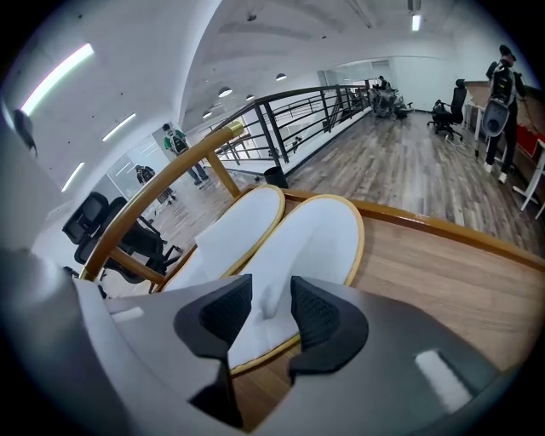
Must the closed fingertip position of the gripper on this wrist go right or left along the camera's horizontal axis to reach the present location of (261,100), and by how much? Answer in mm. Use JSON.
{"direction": "left", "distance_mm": 133}

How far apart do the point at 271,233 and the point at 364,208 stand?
120 mm

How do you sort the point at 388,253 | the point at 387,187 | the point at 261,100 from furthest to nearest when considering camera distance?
the point at 261,100
the point at 387,187
the point at 388,253

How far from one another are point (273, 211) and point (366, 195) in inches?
45.39

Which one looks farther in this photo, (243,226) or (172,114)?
(172,114)

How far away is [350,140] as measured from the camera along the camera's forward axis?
1937 millimetres

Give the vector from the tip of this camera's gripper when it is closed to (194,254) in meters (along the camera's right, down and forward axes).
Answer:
(-0.121, 0.015, 0.078)

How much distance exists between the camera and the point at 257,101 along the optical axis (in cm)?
118.7

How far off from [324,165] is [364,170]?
0.521 m

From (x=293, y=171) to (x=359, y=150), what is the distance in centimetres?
106.3

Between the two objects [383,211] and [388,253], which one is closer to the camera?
[388,253]

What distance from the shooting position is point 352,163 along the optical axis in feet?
4.553

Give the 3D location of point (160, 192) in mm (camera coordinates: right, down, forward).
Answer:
(-172, -31, 158)

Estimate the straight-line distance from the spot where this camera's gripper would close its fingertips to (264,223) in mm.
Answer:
81

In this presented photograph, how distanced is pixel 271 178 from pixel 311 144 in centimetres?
134.5

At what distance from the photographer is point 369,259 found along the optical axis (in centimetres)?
10.2

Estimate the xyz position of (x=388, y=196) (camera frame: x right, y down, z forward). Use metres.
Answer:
(0.988, -0.135, 0.875)

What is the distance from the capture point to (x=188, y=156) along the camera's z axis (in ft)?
0.582

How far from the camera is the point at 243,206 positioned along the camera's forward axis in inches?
8.21

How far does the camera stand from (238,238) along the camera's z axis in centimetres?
17.5

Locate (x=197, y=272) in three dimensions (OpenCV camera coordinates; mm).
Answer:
(-108, 85, 157)

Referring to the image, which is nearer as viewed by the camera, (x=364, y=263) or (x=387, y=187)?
(x=364, y=263)

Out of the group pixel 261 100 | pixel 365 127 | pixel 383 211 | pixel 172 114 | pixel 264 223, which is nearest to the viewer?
pixel 383 211

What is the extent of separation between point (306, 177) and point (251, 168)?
1085mm

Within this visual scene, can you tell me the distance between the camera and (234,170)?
264.7 cm

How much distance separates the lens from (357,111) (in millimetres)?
3189
